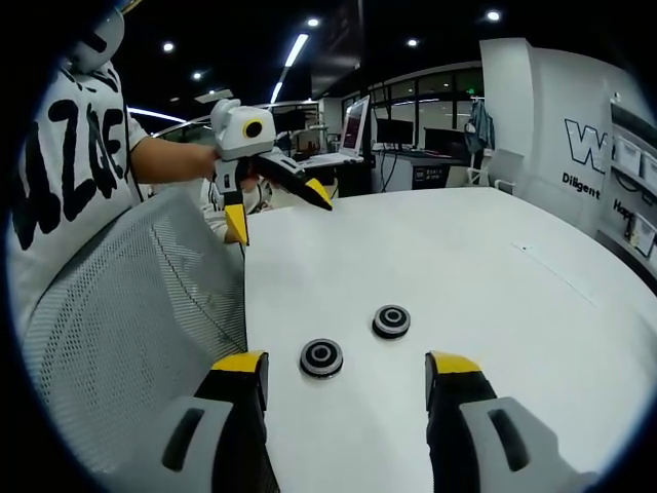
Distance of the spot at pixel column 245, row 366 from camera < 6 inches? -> yes
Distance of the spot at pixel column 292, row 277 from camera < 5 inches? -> no
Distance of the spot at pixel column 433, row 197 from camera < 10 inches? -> no
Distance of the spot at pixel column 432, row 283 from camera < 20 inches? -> yes
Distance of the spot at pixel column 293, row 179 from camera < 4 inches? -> no
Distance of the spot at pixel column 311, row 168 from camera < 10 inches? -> no
